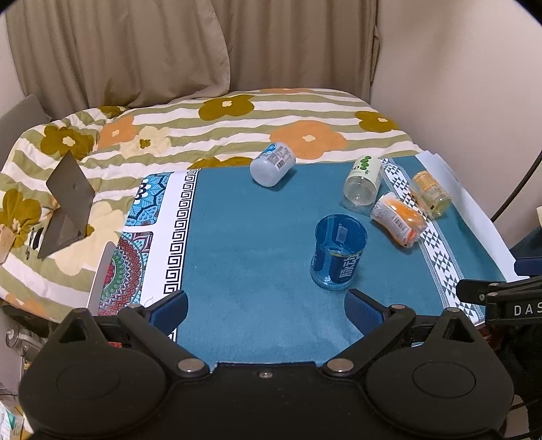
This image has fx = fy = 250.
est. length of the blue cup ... 10.1 centimeters
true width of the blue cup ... 5.4 centimeters
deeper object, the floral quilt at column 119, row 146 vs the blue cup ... the floral quilt
